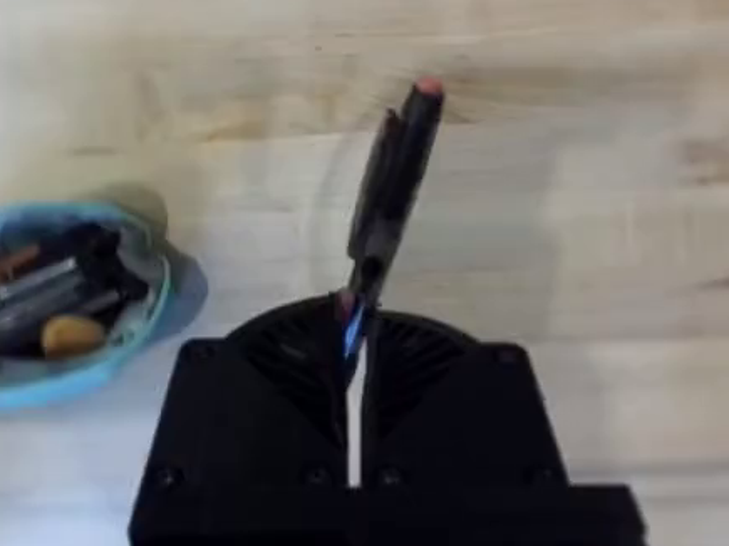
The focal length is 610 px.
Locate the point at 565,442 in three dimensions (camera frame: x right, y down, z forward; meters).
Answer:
(0.128, 0.108, 0.395)

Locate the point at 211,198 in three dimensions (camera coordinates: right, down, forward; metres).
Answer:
(-0.095, -0.047, 0.381)

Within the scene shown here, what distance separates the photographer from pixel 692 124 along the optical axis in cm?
36.1

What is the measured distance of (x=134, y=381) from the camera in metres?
0.400

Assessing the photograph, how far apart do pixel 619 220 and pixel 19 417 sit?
1.334ft

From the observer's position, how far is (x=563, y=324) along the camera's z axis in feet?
1.257

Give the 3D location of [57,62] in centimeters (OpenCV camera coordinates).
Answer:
(-19.0, -13.1, 37.4)

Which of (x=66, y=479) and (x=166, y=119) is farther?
(x=66, y=479)

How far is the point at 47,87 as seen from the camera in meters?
0.376

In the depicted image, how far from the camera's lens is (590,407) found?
39.1 centimetres

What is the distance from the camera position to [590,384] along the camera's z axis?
0.389 meters

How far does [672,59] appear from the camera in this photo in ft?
1.167

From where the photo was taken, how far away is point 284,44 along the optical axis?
0.365m

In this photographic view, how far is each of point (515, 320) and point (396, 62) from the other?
0.568ft

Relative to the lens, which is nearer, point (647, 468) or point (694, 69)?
point (694, 69)

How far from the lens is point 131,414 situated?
0.404 meters

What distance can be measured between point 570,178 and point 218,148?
0.214 metres

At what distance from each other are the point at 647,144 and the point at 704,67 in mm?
52

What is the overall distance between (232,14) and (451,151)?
0.510ft

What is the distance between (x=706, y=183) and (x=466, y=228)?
142 mm

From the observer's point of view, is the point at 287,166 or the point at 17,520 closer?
the point at 287,166
